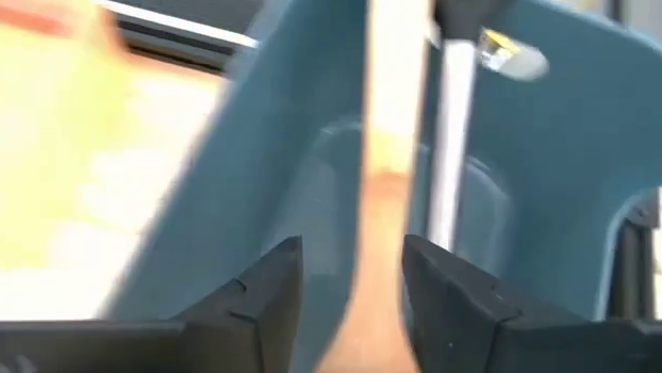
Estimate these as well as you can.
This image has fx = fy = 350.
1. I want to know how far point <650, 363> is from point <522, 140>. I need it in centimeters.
Approx. 19.5cm.
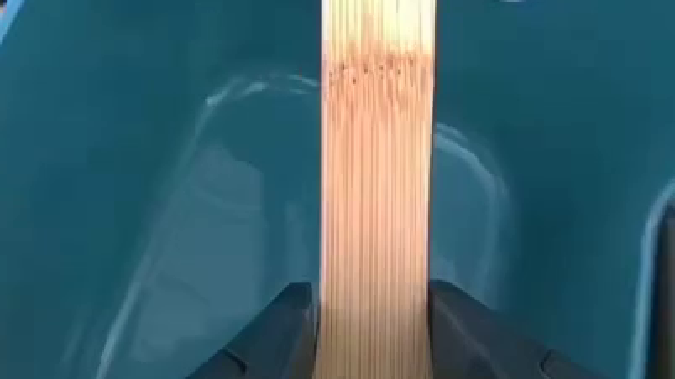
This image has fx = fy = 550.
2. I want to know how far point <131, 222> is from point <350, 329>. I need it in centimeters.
Approx. 13.1cm.
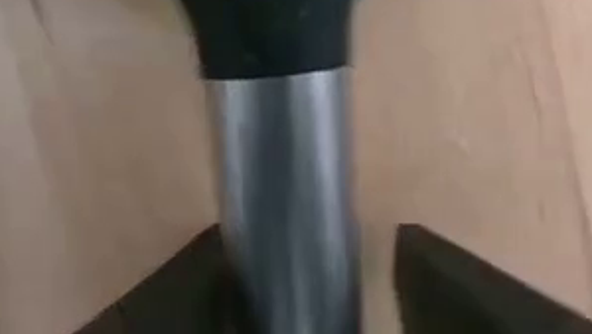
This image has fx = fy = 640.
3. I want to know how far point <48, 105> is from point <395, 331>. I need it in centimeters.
Approx. 6.5cm.
